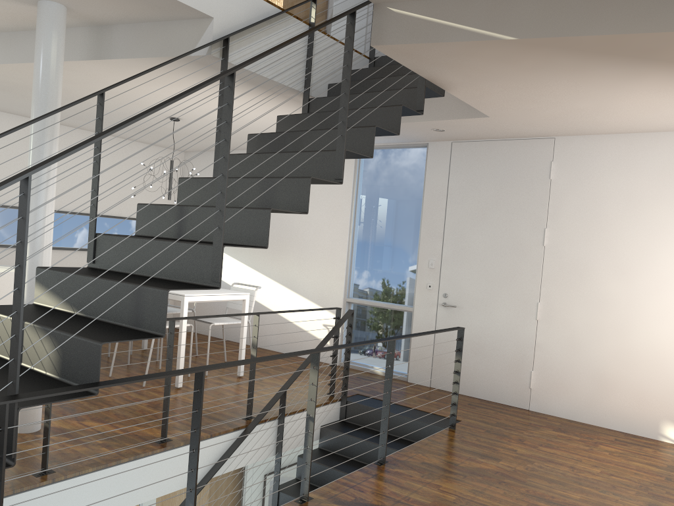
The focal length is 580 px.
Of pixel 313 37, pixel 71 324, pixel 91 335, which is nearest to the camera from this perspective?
pixel 91 335

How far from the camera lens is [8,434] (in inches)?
65.9

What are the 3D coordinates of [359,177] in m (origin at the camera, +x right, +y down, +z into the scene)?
(0.22, -0.90, 5.79)

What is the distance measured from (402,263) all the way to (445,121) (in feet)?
5.03

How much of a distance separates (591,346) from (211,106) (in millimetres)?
3461

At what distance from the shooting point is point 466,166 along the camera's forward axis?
5.06 meters

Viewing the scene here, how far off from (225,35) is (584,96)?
7.01 ft

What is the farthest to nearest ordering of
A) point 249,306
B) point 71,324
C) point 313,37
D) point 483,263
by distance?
point 249,306
point 483,263
point 313,37
point 71,324

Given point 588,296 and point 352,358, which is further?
point 352,358

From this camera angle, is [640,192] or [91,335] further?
[640,192]

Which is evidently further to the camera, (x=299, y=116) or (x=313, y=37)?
(x=313, y=37)

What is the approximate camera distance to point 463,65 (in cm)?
308

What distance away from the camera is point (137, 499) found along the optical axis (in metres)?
3.13

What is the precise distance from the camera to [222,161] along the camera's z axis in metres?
2.23

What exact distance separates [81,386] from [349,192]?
14.0 feet

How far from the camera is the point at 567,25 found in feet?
8.46

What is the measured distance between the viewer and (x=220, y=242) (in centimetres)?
223

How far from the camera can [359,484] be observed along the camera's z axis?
9.72 ft

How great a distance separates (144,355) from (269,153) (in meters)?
3.23

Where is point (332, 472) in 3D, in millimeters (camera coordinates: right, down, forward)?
(-30, 1412, 4033)

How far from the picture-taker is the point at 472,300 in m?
5.01

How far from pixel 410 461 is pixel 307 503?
857 mm

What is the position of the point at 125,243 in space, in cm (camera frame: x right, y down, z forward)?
(-94, -11, 260)
